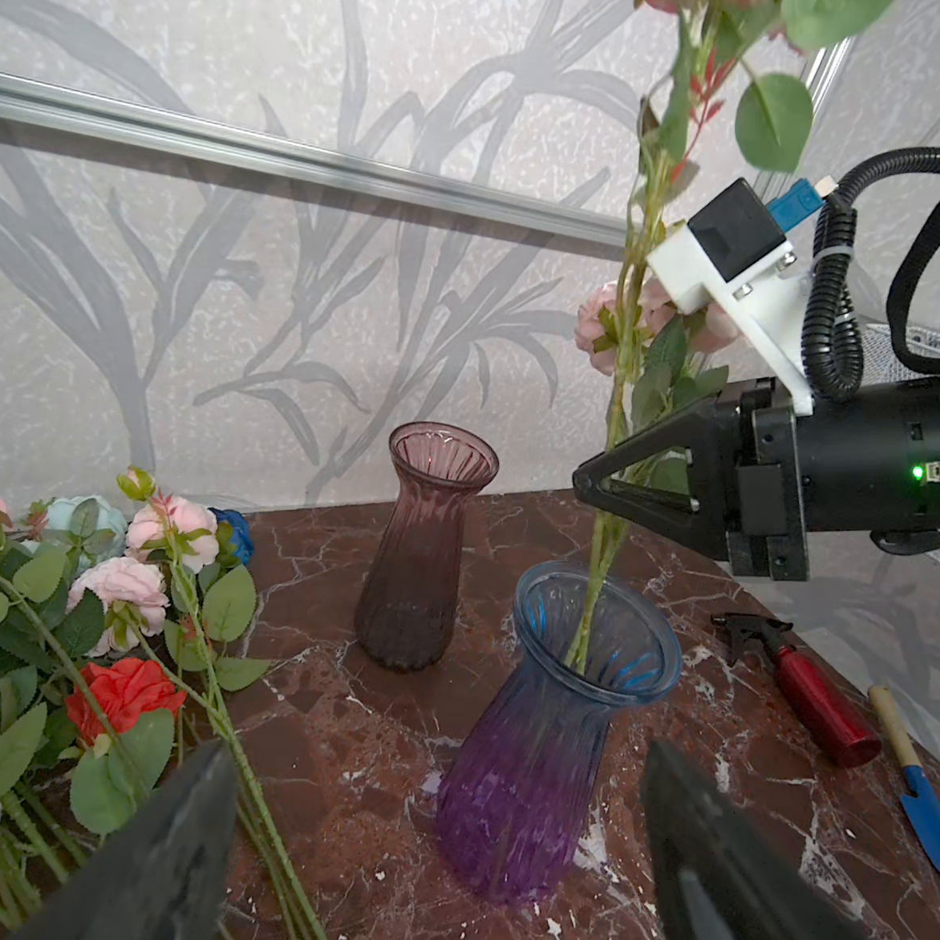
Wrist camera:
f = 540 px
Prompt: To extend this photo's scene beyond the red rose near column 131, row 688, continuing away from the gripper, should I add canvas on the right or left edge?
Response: left

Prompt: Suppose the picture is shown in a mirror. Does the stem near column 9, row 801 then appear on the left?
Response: no

